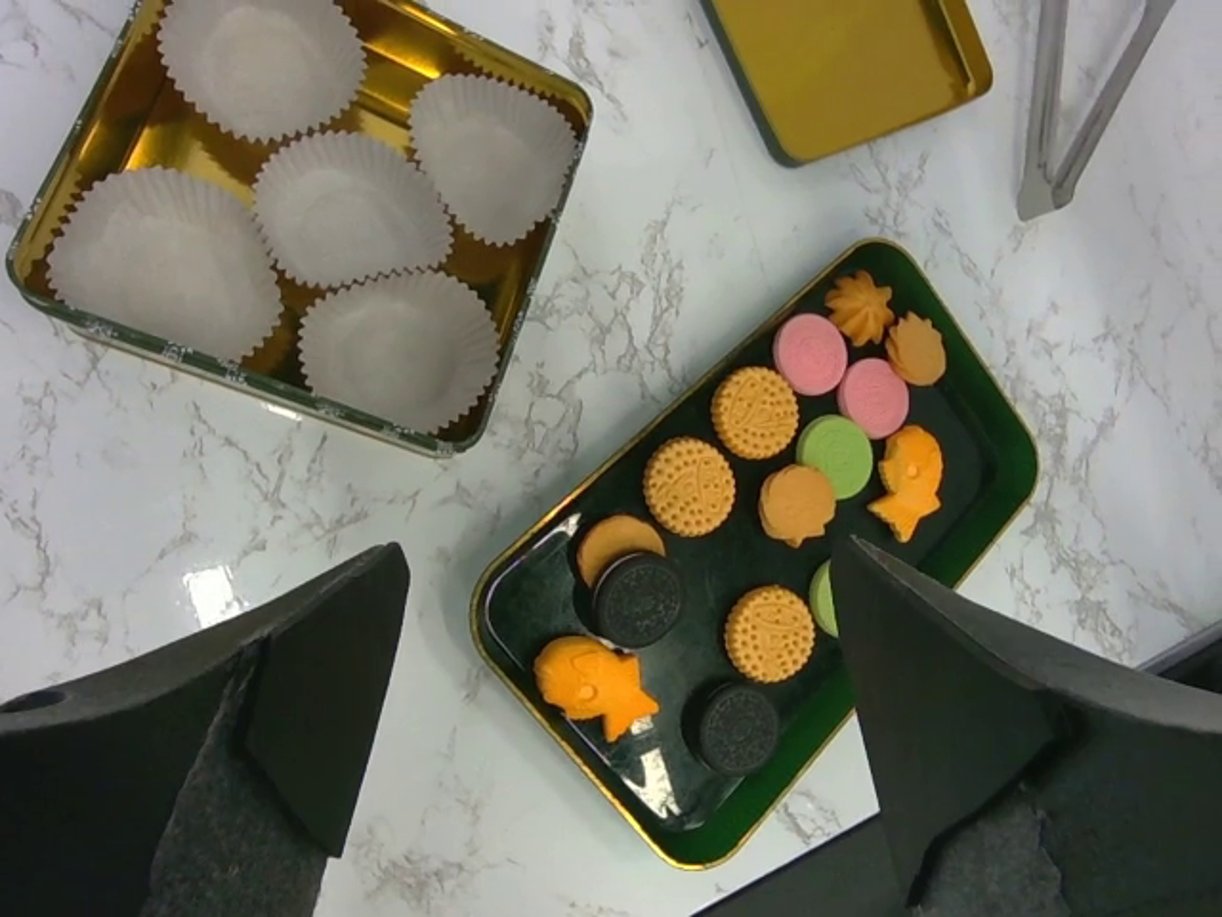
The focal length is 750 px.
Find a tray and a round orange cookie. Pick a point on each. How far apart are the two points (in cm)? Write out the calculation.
Tray: at (694, 812), depth ~ 37.0 cm
Round orange cookie: at (690, 478), depth ~ 37.0 cm
Difference across the image ~ 16.6 cm
Depth difference = 37.0 - 37.0 = 0.0 cm
Distance = sqrt(difference across the image**2 + depth difference**2) = sqrt(16.6**2 + 0.0**2) = 16.6 cm
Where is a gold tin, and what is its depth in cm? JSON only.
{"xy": [837, 75], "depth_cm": 44.0}
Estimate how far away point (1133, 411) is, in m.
0.505
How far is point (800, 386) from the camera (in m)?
0.402
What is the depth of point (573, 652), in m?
0.337
